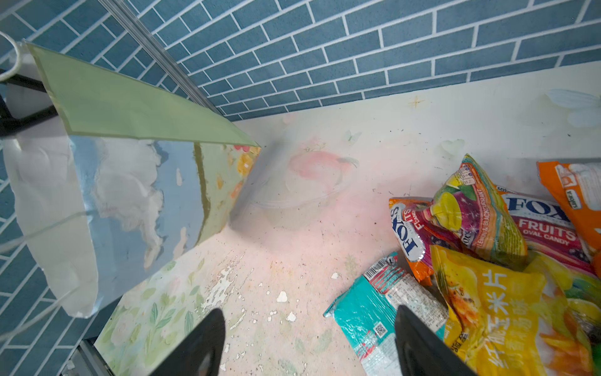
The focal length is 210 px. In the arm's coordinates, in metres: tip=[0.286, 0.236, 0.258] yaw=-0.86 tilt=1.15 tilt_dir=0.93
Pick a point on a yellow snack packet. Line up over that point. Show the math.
Yellow snack packet: pixel (520, 334)
Where the gripper would land: (381, 346)
Offset right in the picture ≈ 0.123 m
Offset up in the picture ≈ 0.002 m
Picture right, in the arm's axes = (cos(yaw), sin(yaw)) = (cos(-0.86), sin(-0.86)) = (0.652, -0.758)
Picture up, in the arm's axes = (-sin(yaw), cos(yaw)) = (0.758, 0.652)
Move = offset right × picture right + offset up × picture up = 0.123 × (0.652, -0.758) + 0.002 × (0.758, 0.652) = (0.082, -0.092) m
Goal = tip + move = (0.286, 0.236) + (0.082, -0.092) = (0.368, 0.144) m
Distance to move = √(0.082² + (-0.092)²) = 0.123 m
Lined up before the move (within 0.02 m)? 0.123 ≥ 0.02, so no
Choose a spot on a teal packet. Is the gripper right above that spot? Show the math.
Teal packet: pixel (364, 310)
Where the gripper would land: (381, 346)
Offset right in the picture ≈ -0.013 m
Offset up in the picture ≈ 0.036 m
Picture right, in the arm's axes = (cos(yaw), sin(yaw)) = (cos(-0.86), sin(-0.86)) = (0.652, -0.758)
Picture up, in the arm's axes = (-sin(yaw), cos(yaw)) = (0.758, 0.652)
Move = offset right × picture right + offset up × picture up = -0.013 × (0.652, -0.758) + 0.036 × (0.758, 0.652) = (0.019, 0.033) m
Goal = tip + move = (0.286, 0.236) + (0.019, 0.033) = (0.305, 0.269) m
Distance to move = √(0.019² + 0.033²) = 0.038 m
Lined up (within 0.02 m)? 0.038 ≥ 0.02, so no
